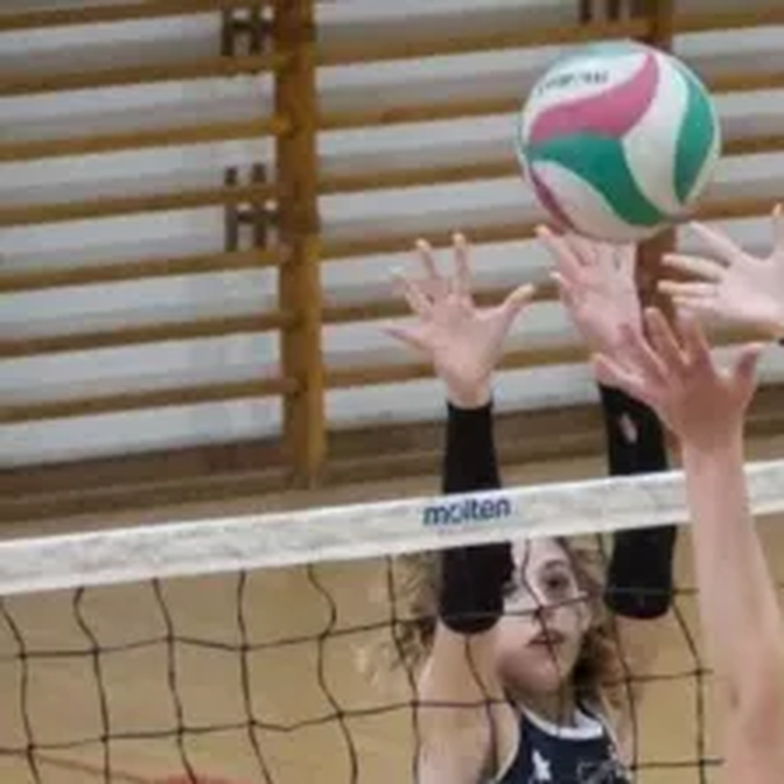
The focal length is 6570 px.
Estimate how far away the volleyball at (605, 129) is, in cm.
908.4
